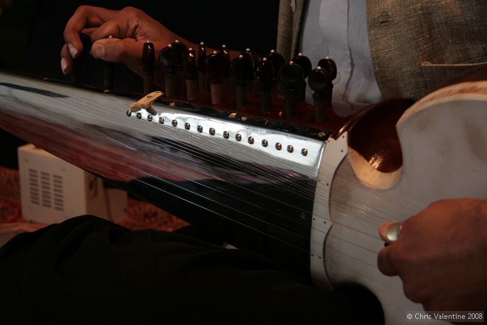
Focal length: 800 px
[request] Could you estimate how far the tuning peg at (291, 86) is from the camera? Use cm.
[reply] 77.9 cm
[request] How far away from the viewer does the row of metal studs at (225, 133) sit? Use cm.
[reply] 79.8 cm
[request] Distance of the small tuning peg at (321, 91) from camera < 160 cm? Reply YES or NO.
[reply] YES
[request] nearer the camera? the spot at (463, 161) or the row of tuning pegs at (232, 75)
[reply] the spot at (463, 161)
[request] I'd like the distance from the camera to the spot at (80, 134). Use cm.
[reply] 91.6 cm
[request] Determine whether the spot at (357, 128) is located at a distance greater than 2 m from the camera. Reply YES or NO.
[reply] NO
